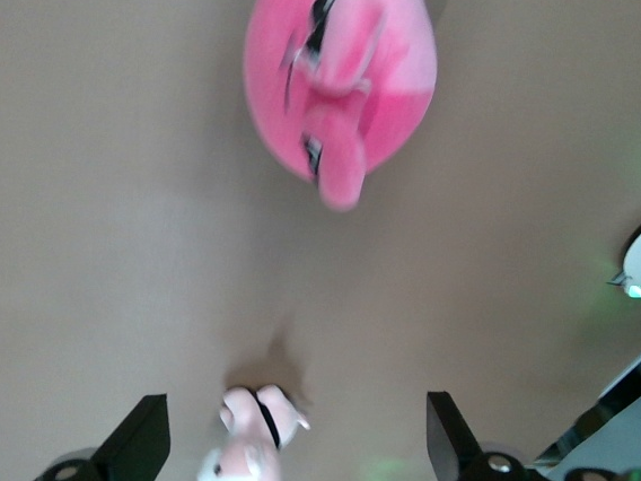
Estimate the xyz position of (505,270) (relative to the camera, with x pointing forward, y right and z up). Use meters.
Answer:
(0.610, 0.260, -0.042)

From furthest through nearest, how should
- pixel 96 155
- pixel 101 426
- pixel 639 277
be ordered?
pixel 101 426 > pixel 639 277 > pixel 96 155

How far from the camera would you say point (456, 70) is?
1.418 ft

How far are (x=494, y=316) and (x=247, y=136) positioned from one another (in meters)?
0.465

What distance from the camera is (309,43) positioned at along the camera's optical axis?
0.253 metres

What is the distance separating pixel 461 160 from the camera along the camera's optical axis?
0.495m

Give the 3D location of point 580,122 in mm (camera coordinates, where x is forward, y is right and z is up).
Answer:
(484, 293, 133)

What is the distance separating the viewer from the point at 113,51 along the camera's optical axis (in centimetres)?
38.3

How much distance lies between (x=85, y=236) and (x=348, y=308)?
0.342m

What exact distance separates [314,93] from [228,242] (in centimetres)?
28.7

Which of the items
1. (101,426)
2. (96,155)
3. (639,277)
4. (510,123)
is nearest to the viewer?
(96,155)

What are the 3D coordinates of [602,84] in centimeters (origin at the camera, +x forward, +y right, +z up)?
(46.0, 30.2, 16.8)

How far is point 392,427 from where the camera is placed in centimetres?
82.0

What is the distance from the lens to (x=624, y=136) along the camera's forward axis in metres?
0.502

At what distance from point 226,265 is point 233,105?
0.202m

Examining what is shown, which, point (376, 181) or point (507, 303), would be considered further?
point (507, 303)

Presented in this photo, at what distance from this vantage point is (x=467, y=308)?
648mm

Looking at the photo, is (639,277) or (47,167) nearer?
(47,167)

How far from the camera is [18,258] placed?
0.496 metres

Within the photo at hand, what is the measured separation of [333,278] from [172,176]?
239mm

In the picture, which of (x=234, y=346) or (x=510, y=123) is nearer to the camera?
(x=510, y=123)

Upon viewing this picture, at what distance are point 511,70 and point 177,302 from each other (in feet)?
1.552

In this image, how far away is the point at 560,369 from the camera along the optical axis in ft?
2.560
